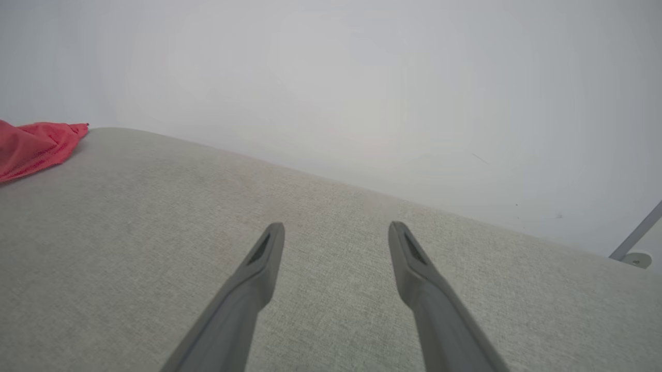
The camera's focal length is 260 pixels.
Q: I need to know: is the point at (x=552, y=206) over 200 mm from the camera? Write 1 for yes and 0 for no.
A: 1
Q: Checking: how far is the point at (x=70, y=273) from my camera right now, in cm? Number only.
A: 20.9
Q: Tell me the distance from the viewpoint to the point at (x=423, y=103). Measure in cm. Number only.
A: 39.3
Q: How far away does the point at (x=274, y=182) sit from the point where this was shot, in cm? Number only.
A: 33.0
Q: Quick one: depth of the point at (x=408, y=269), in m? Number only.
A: 0.081
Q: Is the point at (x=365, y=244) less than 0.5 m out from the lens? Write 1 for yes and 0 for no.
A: 1
